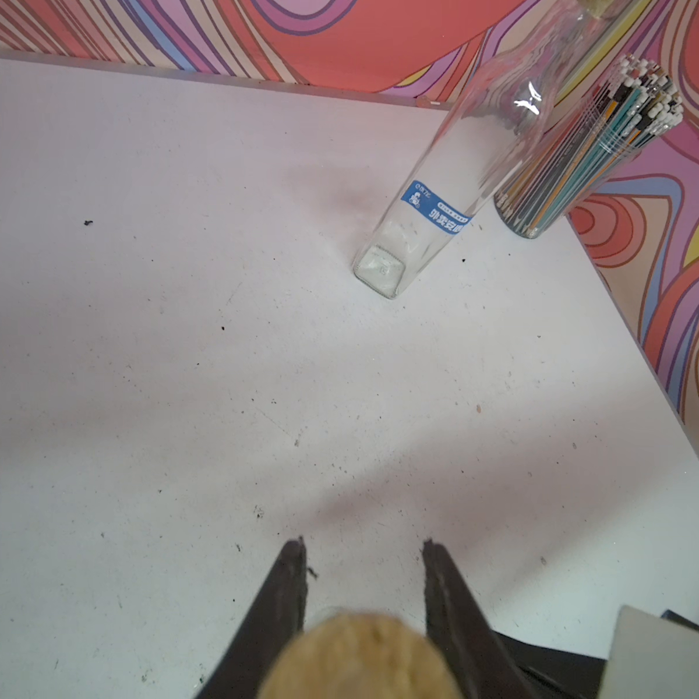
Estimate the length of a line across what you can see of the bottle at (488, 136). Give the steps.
Actual size ≈ 5.8 cm
Opposite edges: (450, 111), (525, 160)
Apparent size = sqrt((525 - 450)^2 + (160 - 111)^2) = 90 px
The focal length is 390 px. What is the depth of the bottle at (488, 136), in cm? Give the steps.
Depth = focal length * actual size / apparent size = 390 * 5.8 / 90 = 25.1 cm
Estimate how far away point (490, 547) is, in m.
0.333
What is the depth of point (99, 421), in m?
0.253
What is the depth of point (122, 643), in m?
0.218
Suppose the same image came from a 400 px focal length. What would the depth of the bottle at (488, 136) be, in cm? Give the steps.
Depth = focal length * actual size / apparent size = 400 * 5.8 / 90 = 25.8 cm
